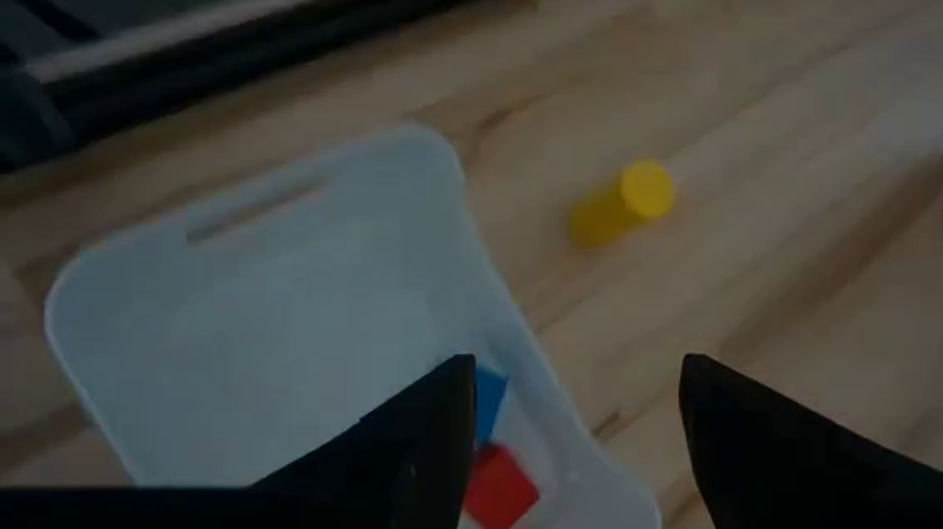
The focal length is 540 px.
- What should the robot do to move the red cube located at (501, 489) to where the yellow cylinder located at (634, 202) is? Give the distances along the camera's left/right, up/down and forward/back.
A) left 62 mm, up 130 mm, forward 21 mm
B) left 62 mm, down 130 mm, forward 21 mm
C) right 62 mm, up 130 mm, forward 21 mm
D) right 62 mm, down 130 mm, forward 21 mm
- C)
- In the picture, is the yellow cylinder further left or further right than the blue block located at (489, 381)?
A) left
B) right
- B)
- To place the yellow cylinder at the blue block located at (489, 381), would a person move it down or up in the picture?
A) up
B) down
- B)
- If the gripper were moved 200 mm forward, would its fingertips pass beyond the blue block located at (489, 381)?
A) No
B) Yes
- B)
